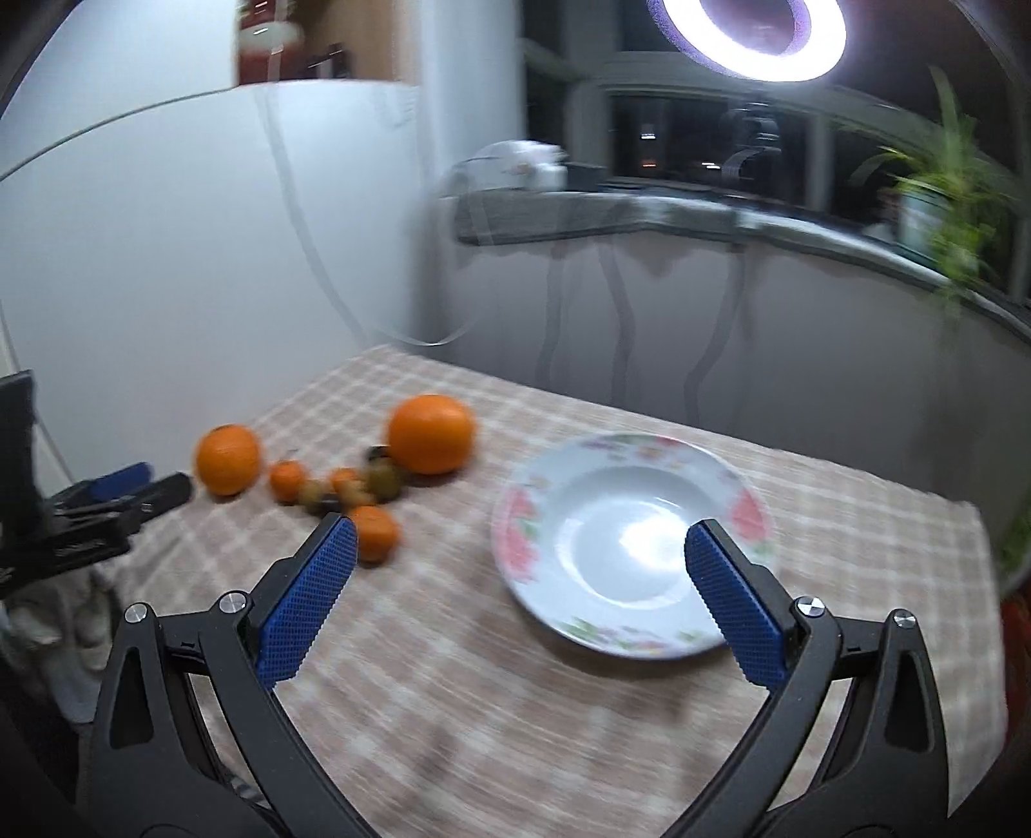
Edge to edge, the orange seen at (431, 432) spans 69 mm.
Measured in 3D, the distance from the orange seen at (431, 432) to the cloth seen at (449, 714) is 196 mm.
